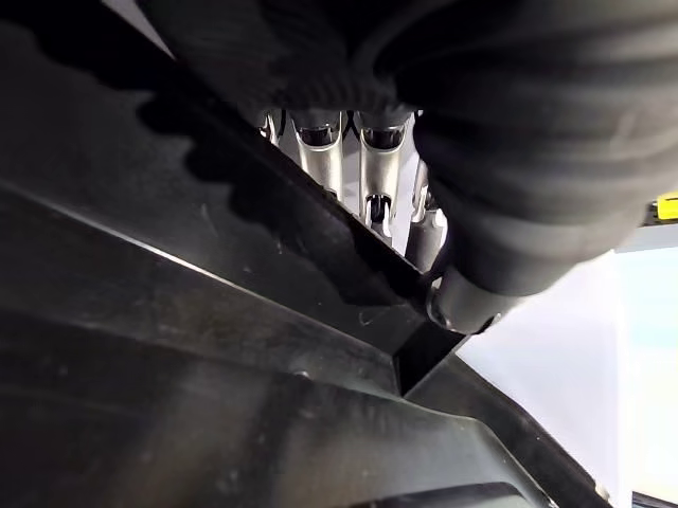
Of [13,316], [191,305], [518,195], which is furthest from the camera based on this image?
[191,305]

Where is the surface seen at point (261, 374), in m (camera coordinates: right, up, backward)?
(-0.027, -0.033, -0.107)

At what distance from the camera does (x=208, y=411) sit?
0.301 ft

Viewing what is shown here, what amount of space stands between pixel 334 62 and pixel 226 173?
4.4 centimetres

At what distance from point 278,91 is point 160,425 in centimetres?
8.6

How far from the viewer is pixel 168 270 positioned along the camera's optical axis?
0.104 m

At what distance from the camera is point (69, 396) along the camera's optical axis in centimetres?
7.5

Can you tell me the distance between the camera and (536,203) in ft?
0.177

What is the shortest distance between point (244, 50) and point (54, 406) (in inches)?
3.38

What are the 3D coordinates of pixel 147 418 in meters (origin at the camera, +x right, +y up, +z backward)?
(-0.049, -0.036, -0.082)

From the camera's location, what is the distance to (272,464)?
0.314 ft

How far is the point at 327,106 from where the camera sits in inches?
3.12

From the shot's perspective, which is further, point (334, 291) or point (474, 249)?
point (334, 291)

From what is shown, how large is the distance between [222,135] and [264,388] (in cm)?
7.5

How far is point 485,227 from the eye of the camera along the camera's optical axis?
6.2 cm

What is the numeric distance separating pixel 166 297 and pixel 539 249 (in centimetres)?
9.8

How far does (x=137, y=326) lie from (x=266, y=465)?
53mm

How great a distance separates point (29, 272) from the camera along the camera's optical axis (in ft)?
0.268

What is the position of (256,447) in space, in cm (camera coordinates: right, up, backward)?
(-2.6, -5.0, -9.5)

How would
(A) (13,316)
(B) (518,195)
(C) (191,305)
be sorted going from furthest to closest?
(C) (191,305) > (A) (13,316) > (B) (518,195)

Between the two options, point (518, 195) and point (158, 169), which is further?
point (158, 169)

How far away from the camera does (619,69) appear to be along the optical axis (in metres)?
0.040
